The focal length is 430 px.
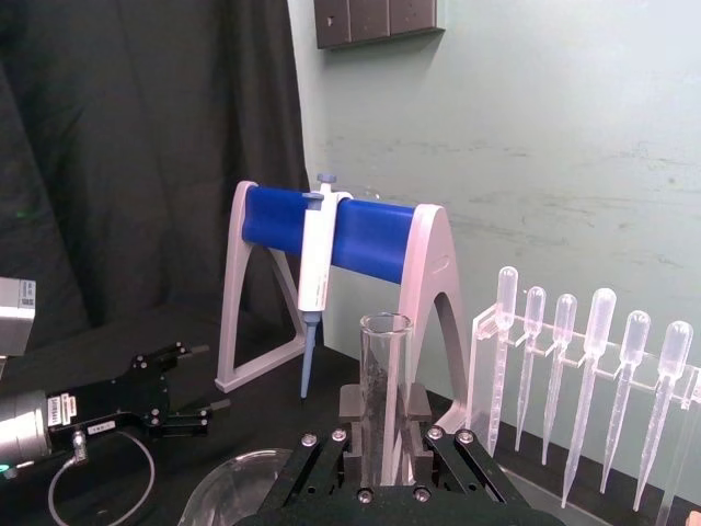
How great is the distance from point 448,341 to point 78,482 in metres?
0.415

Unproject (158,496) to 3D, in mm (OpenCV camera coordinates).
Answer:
(-194, 236, 432)

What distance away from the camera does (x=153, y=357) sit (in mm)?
444

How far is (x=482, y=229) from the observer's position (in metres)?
0.760

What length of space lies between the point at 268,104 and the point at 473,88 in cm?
40.4

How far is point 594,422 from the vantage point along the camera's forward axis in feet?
2.372

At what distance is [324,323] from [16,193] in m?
0.702

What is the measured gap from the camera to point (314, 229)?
416 mm

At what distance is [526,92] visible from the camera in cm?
64.5

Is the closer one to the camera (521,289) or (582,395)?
(582,395)

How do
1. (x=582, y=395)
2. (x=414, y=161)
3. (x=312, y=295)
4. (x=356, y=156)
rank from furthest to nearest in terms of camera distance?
1. (x=356, y=156)
2. (x=414, y=161)
3. (x=312, y=295)
4. (x=582, y=395)

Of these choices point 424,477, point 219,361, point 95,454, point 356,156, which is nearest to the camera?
point 424,477

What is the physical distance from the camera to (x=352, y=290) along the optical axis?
3.361 ft

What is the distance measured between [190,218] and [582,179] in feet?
2.257

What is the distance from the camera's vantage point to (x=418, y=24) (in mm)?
681

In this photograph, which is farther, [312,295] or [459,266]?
[459,266]

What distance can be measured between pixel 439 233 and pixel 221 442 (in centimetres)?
35.4

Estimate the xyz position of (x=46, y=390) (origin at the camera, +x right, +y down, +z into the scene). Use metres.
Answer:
(-0.426, 0.178, 0.600)

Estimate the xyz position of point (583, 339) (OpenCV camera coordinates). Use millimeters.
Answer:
(176, 57, 323)

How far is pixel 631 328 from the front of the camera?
0.920 feet

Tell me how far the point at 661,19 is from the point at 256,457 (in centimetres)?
66.1

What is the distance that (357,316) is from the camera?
1.037 metres

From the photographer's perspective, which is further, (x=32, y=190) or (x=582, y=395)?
(x=32, y=190)
